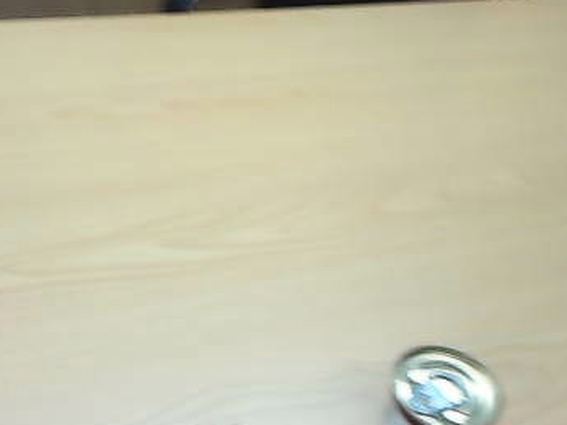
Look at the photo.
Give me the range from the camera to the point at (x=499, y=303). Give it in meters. approximately 0.551m
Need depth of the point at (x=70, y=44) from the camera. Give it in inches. approximately 32.3in
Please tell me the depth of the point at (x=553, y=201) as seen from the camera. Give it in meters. approximately 0.667m
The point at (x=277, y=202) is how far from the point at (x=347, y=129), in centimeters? approximately 15.1cm
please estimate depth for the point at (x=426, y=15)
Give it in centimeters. approximately 101.2cm
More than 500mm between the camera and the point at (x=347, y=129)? yes
